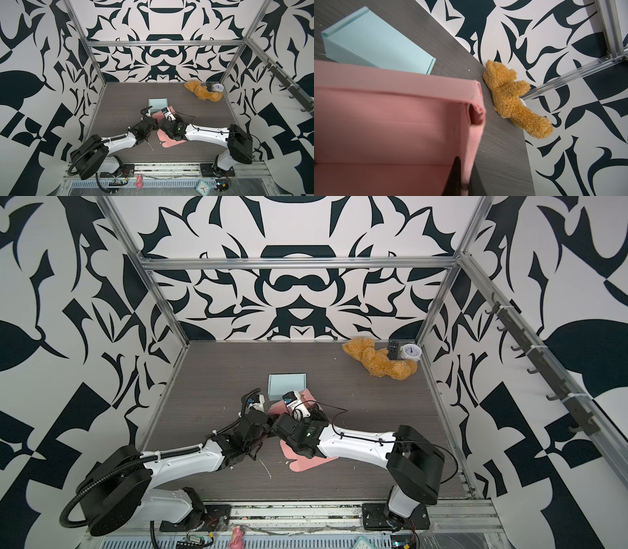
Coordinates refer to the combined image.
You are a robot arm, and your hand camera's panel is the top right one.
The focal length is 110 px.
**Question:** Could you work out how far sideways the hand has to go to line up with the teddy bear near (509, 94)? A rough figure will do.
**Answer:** 164mm to the right.

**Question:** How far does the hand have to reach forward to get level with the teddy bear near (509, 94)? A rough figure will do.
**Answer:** Approximately 285mm.

